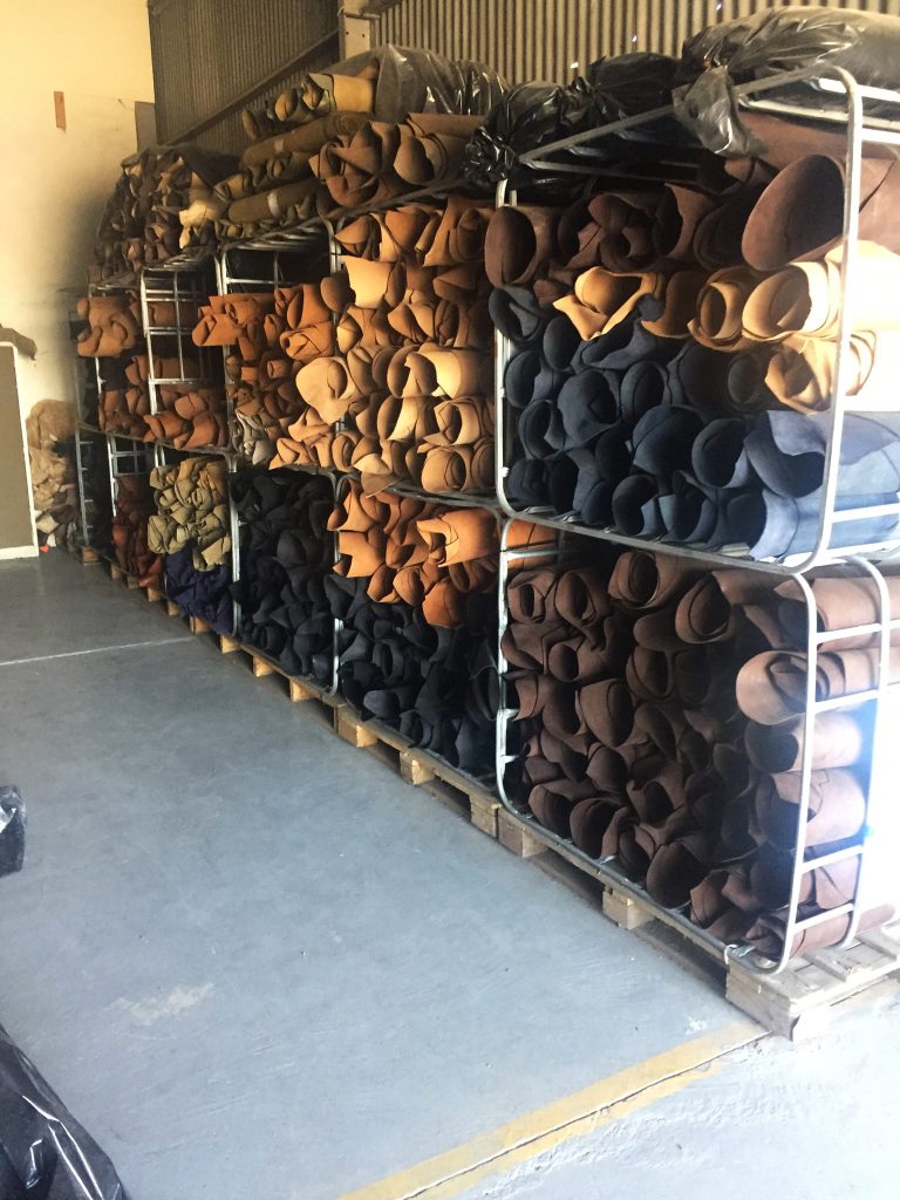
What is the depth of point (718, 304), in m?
2.322
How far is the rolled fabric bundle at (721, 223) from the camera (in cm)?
246.5
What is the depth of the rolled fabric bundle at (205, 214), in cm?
549.6
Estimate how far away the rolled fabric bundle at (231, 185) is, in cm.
501.6
